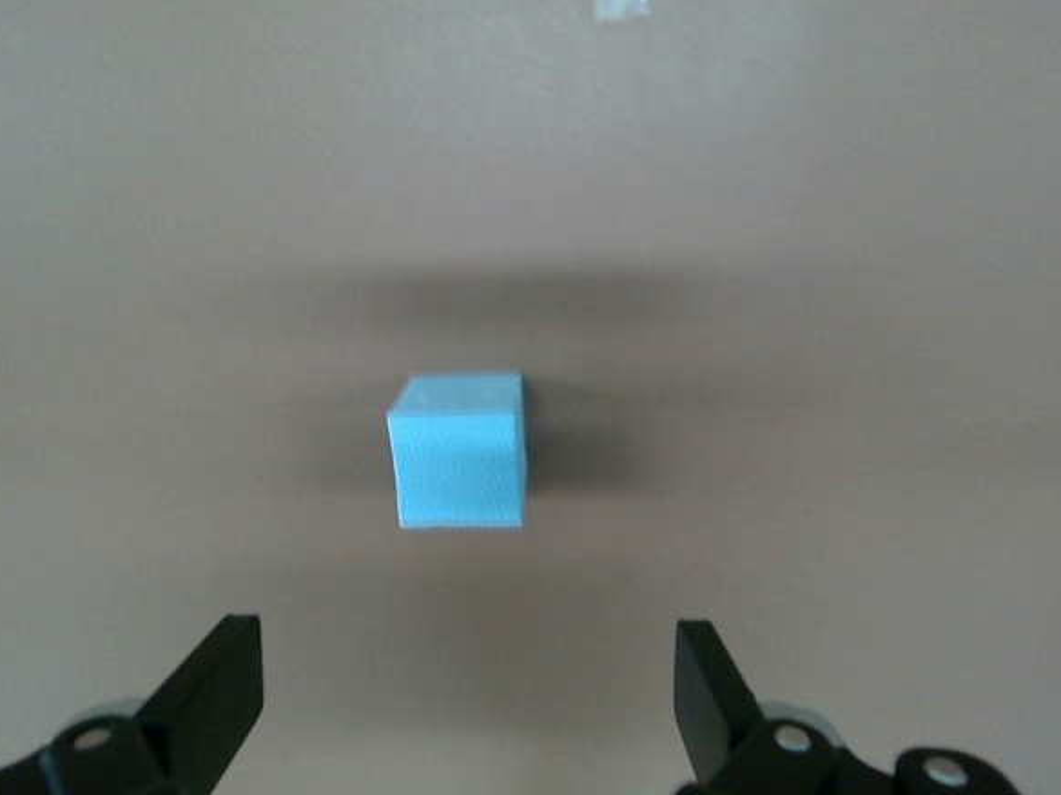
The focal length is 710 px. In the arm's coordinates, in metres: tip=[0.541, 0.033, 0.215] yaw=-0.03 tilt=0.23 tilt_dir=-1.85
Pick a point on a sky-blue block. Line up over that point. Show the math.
Sky-blue block: pixel (456, 423)
Where the gripper would land: (509, 411)
Gap right in the image ≈ -0.022 m
Gap up in the image ≈ -0.003 m
Image right, in the arm's axes = (cos(yaw), sin(yaw)) = (cos(-0.03), sin(-0.03)) = (1.000, -0.030)
Image up, in the arm's axes = (-sin(yaw), cos(yaw)) = (0.030, 1.000)
Move = gap right × image right + gap up × image up = -0.022 × (1.000, -0.030) + (-0.003) × (0.030, 1.000) = (-0.022, -0.002) m
Goal = tip + move = (0.541, 0.033) + (-0.022, -0.002) = (0.519, 0.031) m
Distance to move = √((-0.022)² + (-0.002)²) = 0.022 m
Lined up before moving (within 0.02 m)? 0.022 ≥ 0.02, so no
